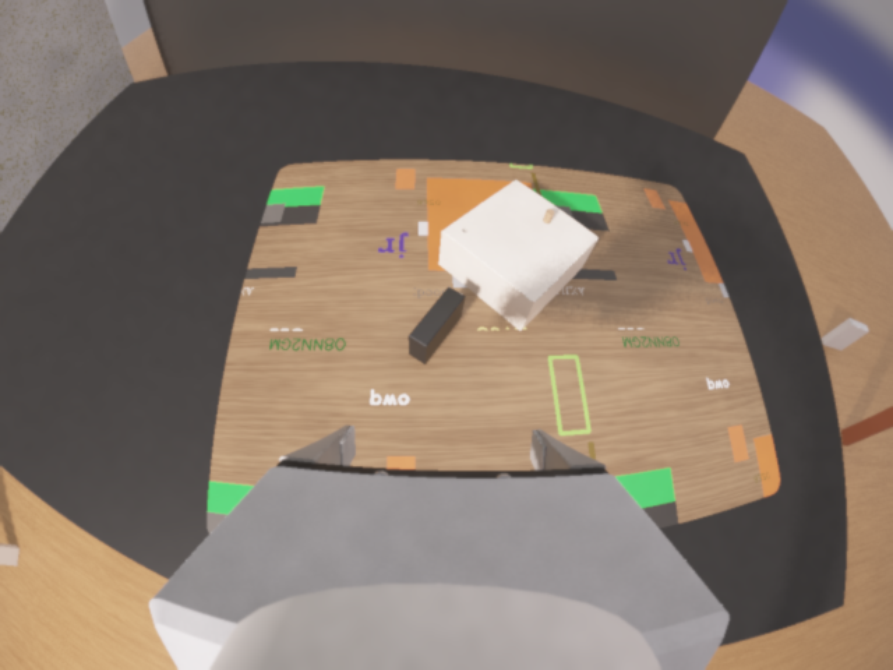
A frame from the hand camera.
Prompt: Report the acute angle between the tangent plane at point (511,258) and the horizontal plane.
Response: 0°.

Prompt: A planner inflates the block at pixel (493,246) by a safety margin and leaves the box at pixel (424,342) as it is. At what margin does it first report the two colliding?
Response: 25 mm.

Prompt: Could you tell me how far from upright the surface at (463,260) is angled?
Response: 0°.

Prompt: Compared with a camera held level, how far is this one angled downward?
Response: 62°.

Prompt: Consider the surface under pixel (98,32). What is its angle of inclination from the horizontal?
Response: 90°.

